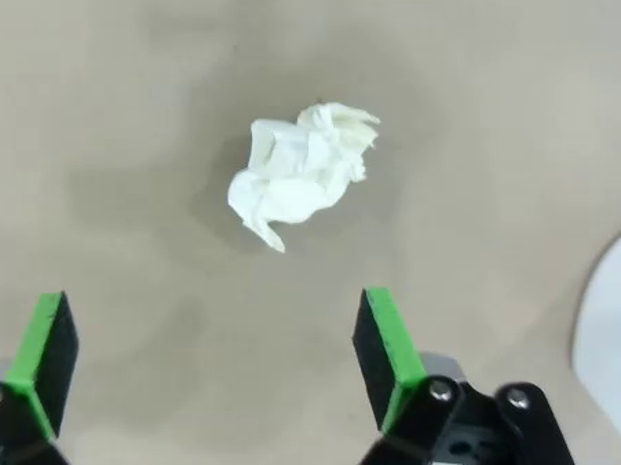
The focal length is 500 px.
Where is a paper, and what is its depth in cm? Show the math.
Location: (303, 164)
Opposite edges: (238, 214), (354, 108)
Size in the image = sqrt((354 - 238)**2 + (214 - 108)**2) = 157 px
True size ~ 6.6 cm
Depth = focal length * true size / size in the image = 500 * 6.6 / 157 = 21.0 cm
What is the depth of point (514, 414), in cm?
8.4
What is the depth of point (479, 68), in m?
0.213
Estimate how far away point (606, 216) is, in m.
0.240
